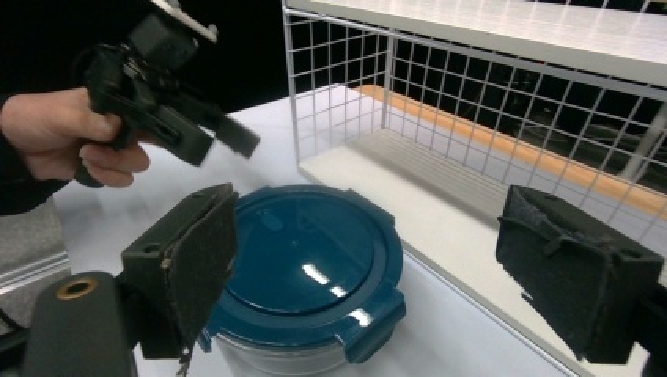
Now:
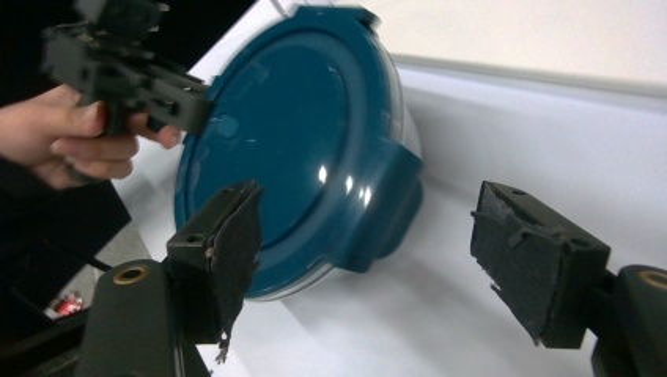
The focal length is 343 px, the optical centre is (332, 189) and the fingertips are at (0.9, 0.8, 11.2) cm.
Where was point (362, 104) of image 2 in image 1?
[382, 263]
